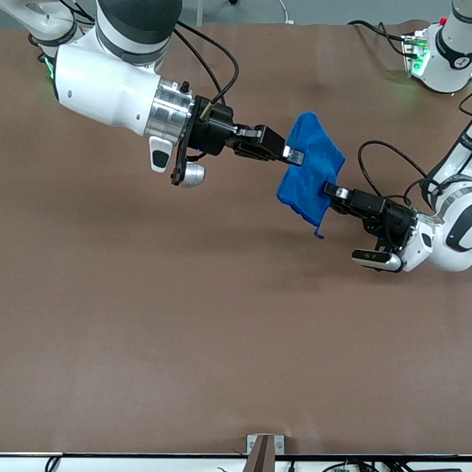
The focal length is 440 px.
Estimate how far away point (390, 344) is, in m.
1.037
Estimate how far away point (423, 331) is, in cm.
104.4
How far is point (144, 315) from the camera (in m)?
1.079
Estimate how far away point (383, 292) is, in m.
1.082
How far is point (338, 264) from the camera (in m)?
1.108
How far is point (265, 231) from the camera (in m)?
1.145
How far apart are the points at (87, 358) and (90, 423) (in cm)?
14.3
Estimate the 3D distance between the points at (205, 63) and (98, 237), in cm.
60.7
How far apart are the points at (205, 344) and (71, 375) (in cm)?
31.9
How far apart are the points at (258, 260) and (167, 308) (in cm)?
25.4
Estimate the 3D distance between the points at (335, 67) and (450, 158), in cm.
58.8
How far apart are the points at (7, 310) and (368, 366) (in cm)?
88.5
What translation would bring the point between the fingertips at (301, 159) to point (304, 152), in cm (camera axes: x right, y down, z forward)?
0.4, -0.9, -0.7
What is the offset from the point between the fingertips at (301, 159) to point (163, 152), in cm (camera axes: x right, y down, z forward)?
-20.5, -0.1, -5.8
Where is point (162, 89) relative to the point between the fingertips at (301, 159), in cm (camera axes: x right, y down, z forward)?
-19.4, -7.5, -11.0
